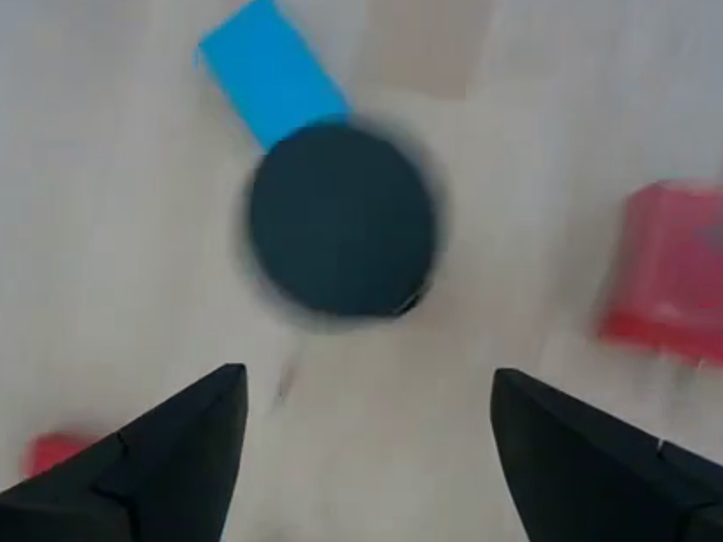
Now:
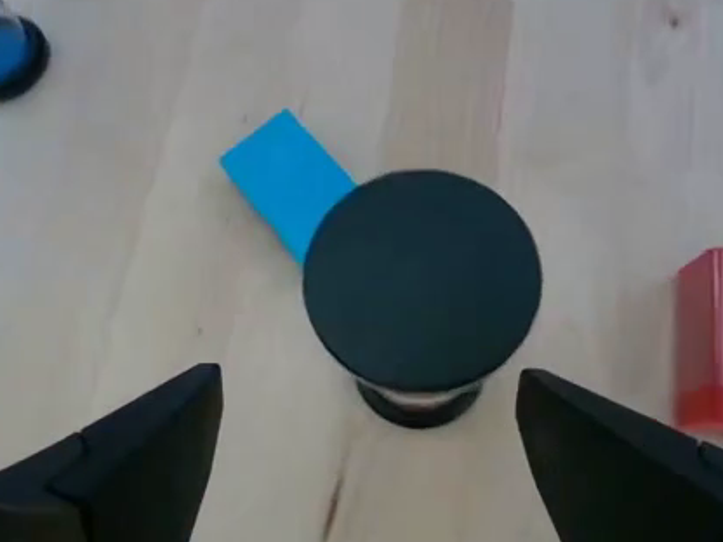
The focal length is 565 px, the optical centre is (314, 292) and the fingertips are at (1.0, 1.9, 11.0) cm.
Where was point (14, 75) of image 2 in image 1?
out of view
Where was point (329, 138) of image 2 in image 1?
[309, 26]
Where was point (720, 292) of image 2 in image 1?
[654, 229]
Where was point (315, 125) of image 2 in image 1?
[294, 12]
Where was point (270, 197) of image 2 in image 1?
[245, 90]
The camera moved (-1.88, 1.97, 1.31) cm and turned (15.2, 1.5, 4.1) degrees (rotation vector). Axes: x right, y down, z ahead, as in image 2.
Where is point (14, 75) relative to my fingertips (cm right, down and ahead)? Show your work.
Match in image 1: out of view, so can't triangulate
Depth by eye ≈ 26.0 cm
Right of the camera ≈ -14.0 cm
Down from the camera ≈ -10.1 cm
Offset = (right, down, depth) - fingertips = (-14.0, -10.1, 26.0) - (1.0, 1.9, 11.0) = (-15.0, -12.0, 15.0) cm
Between the fingers? no
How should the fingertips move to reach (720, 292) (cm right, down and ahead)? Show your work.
Match in image 1: (654, 229)
Lens distortion: small
Corrected for the turn = (654, 229) rotated by (-15.2, -1.5, -4.1) degrees = (634, 356)
Parallax in x = 634 - 720 = -86 px
Pixels from centre = 634 - 314 = 320 px
Depth = (focal length * move right - pixels from centre * move ahead) / parallax = (565 * (-1.88) - 320 * 1.31) / (-86) = (-1062.2 - 419.2) / (-86) = -1481.4 / (-86) = 17.2 cm
Right of the camera = (x - centre x) * depth / focal length = (720 - 314) * 17.2 / 565 = 12.4 cm
Down from the camera = (y - centre y) * depth / focal length = (292 - 292) * 17.2 / 565 = 0.0 cm
Offset = (right, down, depth) - fingertips = (12.4, 0.0, 17.2) - (1.0, 1.9, 11.0) = (11.4, -1.9, 6.2) cm
Between the fingers? no
